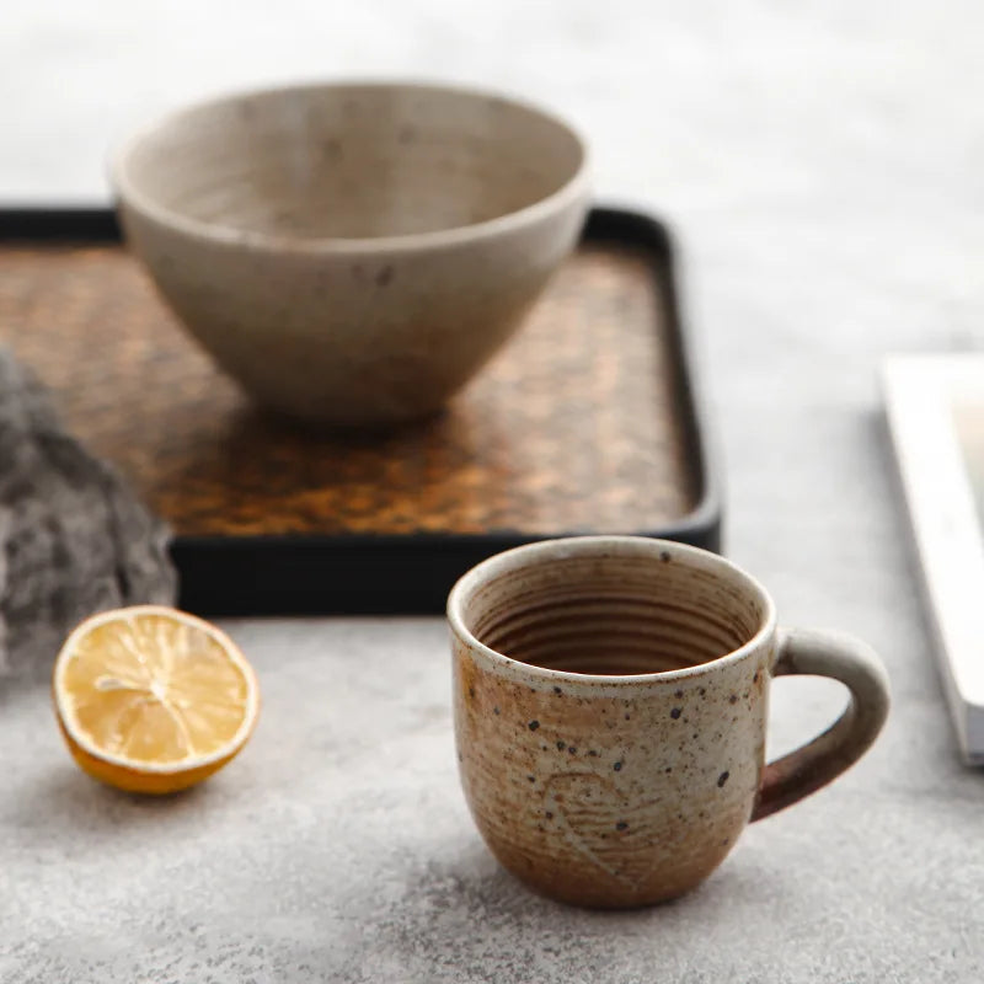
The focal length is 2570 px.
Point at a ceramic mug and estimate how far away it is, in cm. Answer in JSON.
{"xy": [632, 714], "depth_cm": 56.8}
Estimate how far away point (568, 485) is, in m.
0.758
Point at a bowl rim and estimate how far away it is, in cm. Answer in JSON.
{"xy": [347, 245], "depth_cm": 72.4}
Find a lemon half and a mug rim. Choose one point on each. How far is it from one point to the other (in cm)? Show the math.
Lemon half: pixel (154, 699), depth ≈ 64.0 cm
Mug rim: pixel (591, 550), depth ≈ 61.3 cm
Difference across the image ≈ 11.4 cm
Depth difference = 64.0 - 61.3 = 2.7 cm
Straight-line distance = √(difference across the image² + depth difference²) = √(11.4² + 2.7²) = 11.7 cm
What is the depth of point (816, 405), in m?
0.853
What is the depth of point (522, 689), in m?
0.572
